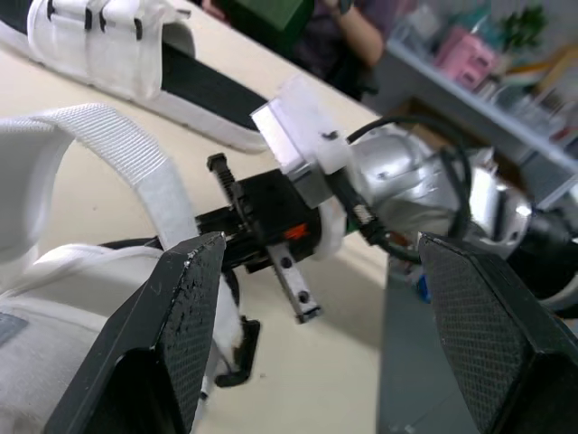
<question>please estimate depth for the spot at 426,201
(1) 44.8 centimetres (2) 20.8 centimetres</question>
<answer>(2)</answer>
<question>Of the spot at 256,323 and the spot at 453,315, is the latter farther from the camera?
(1) Yes (2) No</question>
<answer>(2)</answer>
<question>I'm wondering how far the spot at 509,43 is from the spot at 426,201.
(1) 104.4 centimetres (2) 150.6 centimetres</question>
<answer>(2)</answer>
<question>By how much does the camera's distance to the spot at 42,213 exceed its distance to the spot at 503,395?
(1) 17.2 centimetres (2) 8.2 centimetres (3) 36.3 centimetres</question>
<answer>(2)</answer>
<question>Estimate the distance that separates the spot at 256,323 and the spot at 503,395.
(1) 44.5 centimetres (2) 22.7 centimetres (3) 11.5 centimetres (4) 87.4 centimetres</question>
<answer>(3)</answer>
<question>How much is the distance from the spot at 551,255 to the spot at 42,213?
(1) 27.8 centimetres (2) 48.2 centimetres</question>
<answer>(1)</answer>
<question>Compare the spot at 509,43 with the spot at 551,255: which one is closer to the camera?
(1) the spot at 551,255 (2) the spot at 509,43</question>
<answer>(1)</answer>
